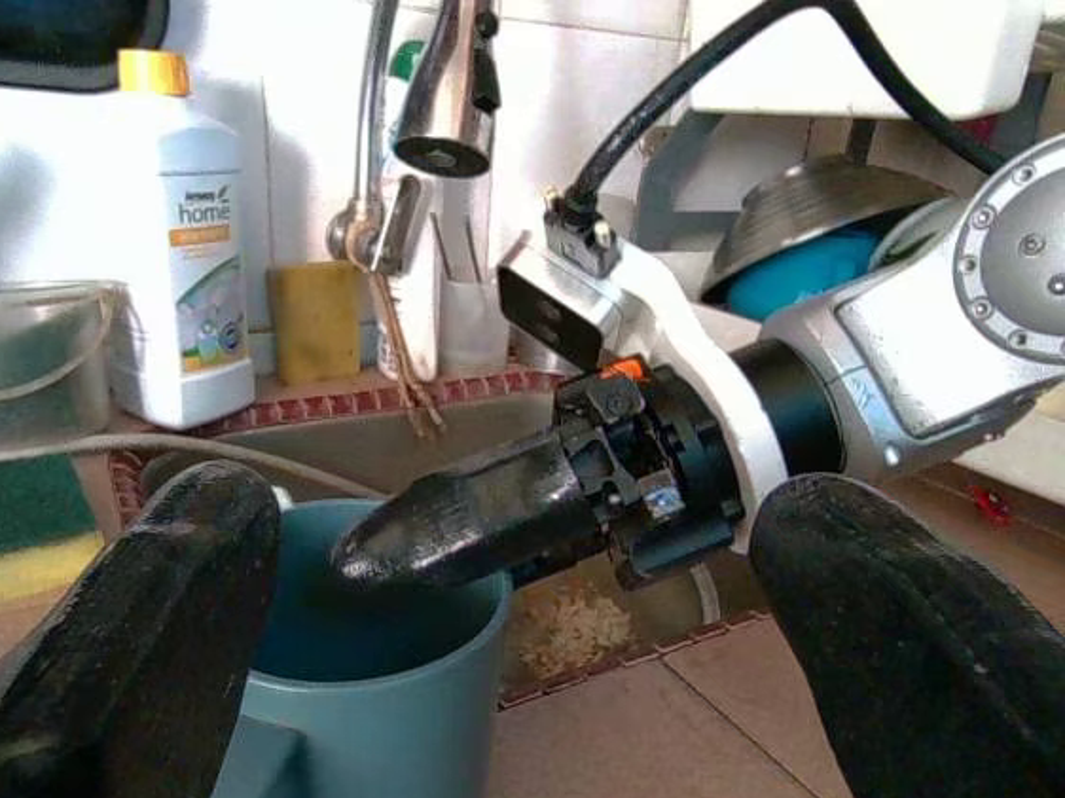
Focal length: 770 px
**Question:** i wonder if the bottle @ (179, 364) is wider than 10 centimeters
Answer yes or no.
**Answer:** No

